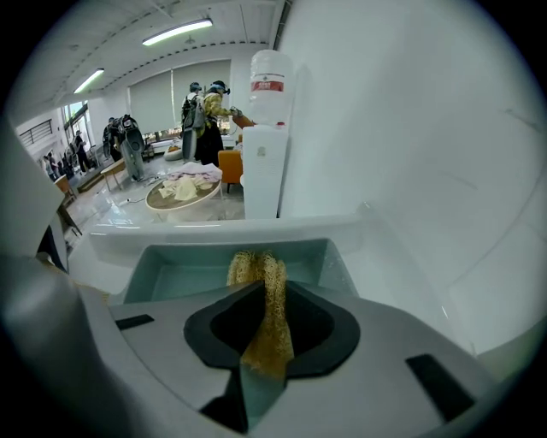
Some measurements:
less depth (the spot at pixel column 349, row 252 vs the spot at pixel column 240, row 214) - The spot at pixel column 349, row 252.
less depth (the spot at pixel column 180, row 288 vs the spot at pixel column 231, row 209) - The spot at pixel column 180, row 288.
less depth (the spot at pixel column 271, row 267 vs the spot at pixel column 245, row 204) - The spot at pixel column 271, row 267.
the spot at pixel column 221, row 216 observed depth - 1.209 meters.
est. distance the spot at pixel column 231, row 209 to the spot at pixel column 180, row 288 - 1.392 meters.
